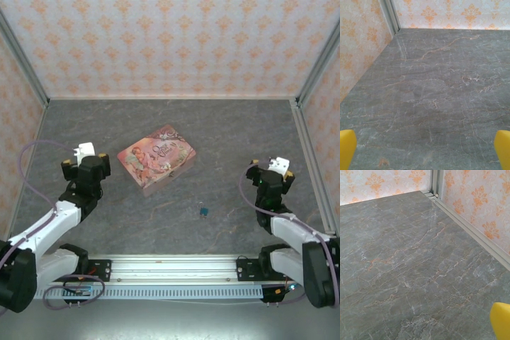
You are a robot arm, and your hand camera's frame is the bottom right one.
<question>To get my fingers lined up with the wall rail at (490, 245), which way and how far do I move sideways? Use cm. Round it. Just the number. Count right as positive.</question>
<answer>15</answer>
<question>What advance is still needed to bring the fingertips level with the wall rail at (490, 245)? Use cm. Round it. Just the number.</question>
<answer>21</answer>
